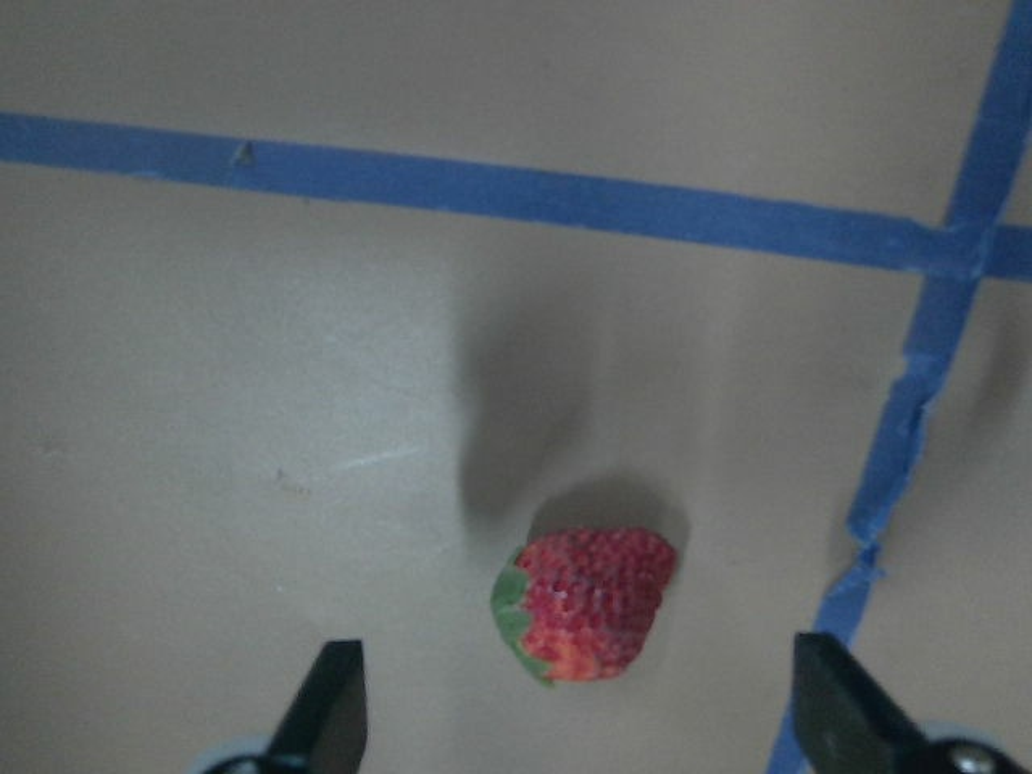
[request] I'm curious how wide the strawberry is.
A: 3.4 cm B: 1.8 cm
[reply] A
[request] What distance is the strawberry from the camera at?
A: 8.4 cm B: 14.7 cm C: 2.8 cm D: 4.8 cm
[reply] B
